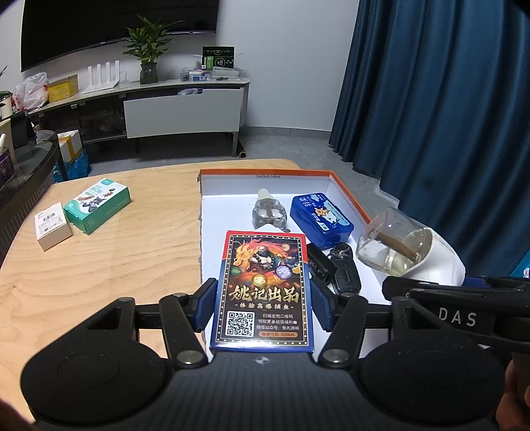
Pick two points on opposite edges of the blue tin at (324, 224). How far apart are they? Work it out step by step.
Real size ~ 9.3 cm
Endpoints: (298, 195), (340, 242)
Size in pixels = sqrt((340 - 298)**2 + (242 - 195)**2) = 63 px
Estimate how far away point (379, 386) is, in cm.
4.4
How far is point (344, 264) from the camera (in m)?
0.286
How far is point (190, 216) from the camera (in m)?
0.361
